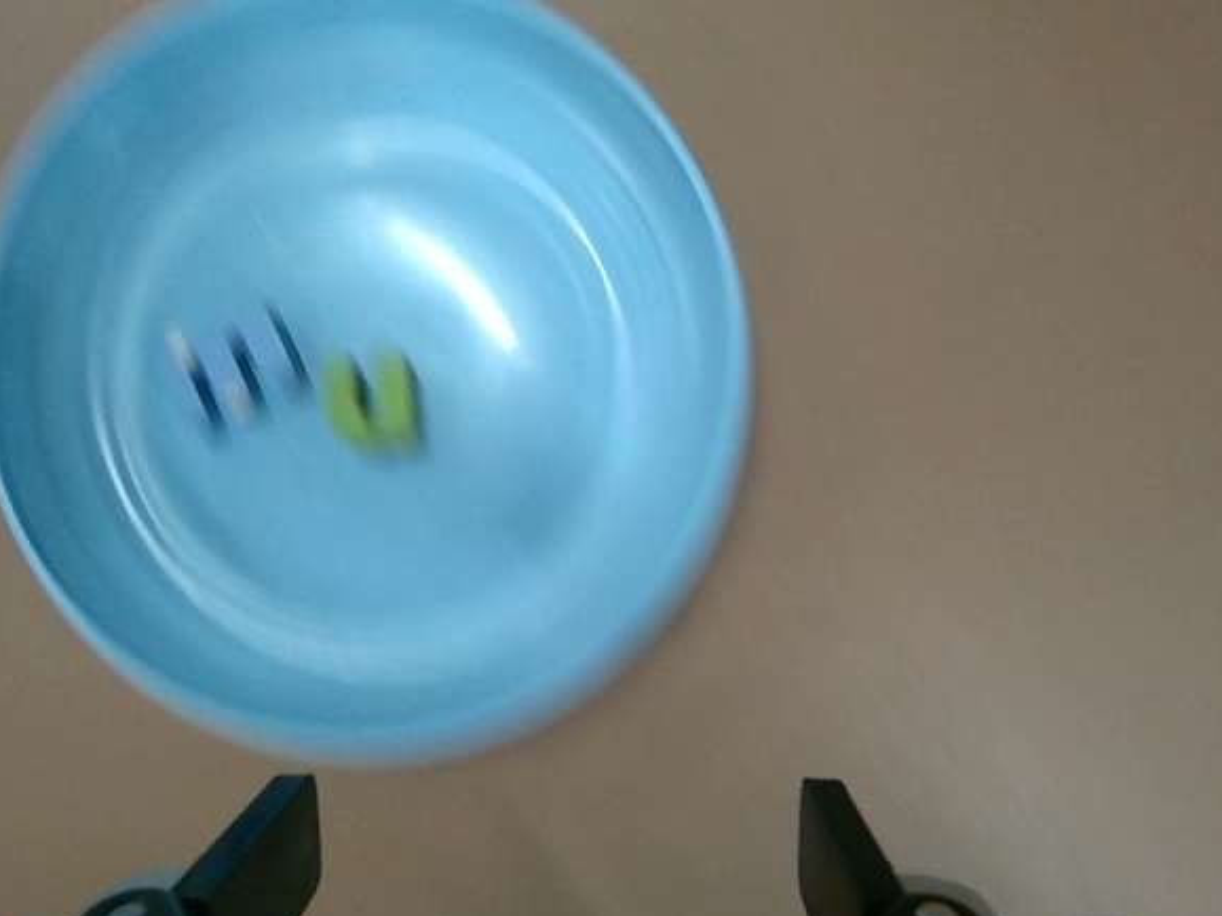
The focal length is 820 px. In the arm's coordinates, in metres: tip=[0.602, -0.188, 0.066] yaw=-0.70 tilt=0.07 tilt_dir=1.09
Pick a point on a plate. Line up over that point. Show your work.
Plate: at (560, 615)
Going straight down, the gripper lands at: (579, 727)
Offset right in the picture ~ -0.003 m
Offset up in the picture ~ 0.034 m
Picture right, in the arm's axes = (cos(yaw), sin(yaw)) = (cos(-0.70), sin(-0.70)) = (0.765, -0.644)
Picture up, in the arm's axes = (-sin(yaw), cos(yaw)) = (0.644, 0.765)
Move = offset right * picture right + offset up * picture up = -0.003 * (0.765, -0.644) + 0.034 * (0.644, 0.765) = (0.020, 0.028) m
Target = tip + move = (0.602, -0.188) + (0.020, 0.028) = (0.622, -0.160) m
Length of the move = sqrt(0.020**2 + 0.028**2) = 0.034 m
Already lined up (within 0.02 m)? 0.034 >= 0.02, so no
